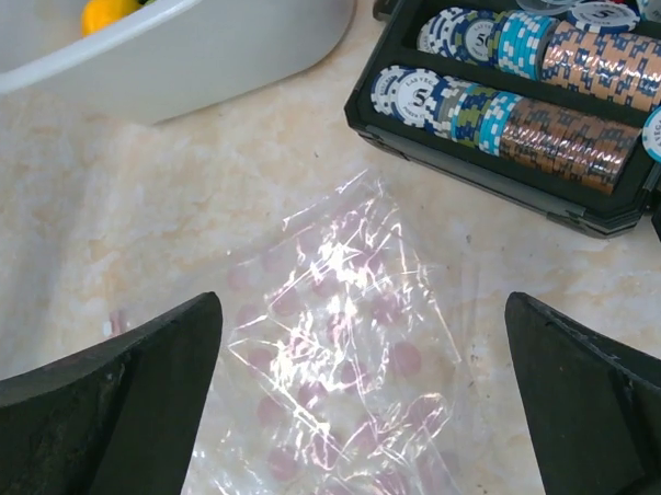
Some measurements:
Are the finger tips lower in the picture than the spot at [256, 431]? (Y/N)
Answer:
N.
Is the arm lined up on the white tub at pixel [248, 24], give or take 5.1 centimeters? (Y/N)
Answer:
N
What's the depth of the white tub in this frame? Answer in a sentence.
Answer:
I'd say 35.1 centimeters.
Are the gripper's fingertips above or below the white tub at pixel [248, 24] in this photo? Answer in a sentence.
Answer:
The gripper's fingertips appear below the white tub at pixel [248, 24] in the photo.
